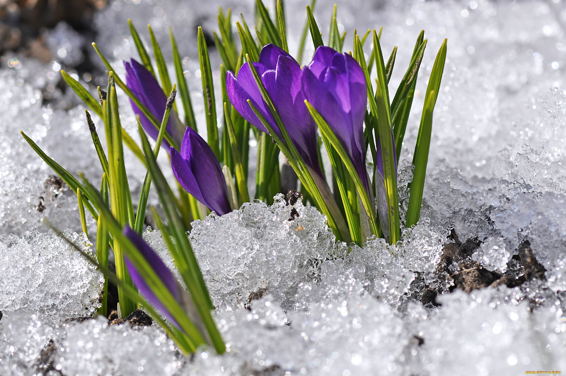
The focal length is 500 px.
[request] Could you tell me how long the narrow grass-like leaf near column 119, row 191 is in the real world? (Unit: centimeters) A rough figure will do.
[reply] around 8 centimeters
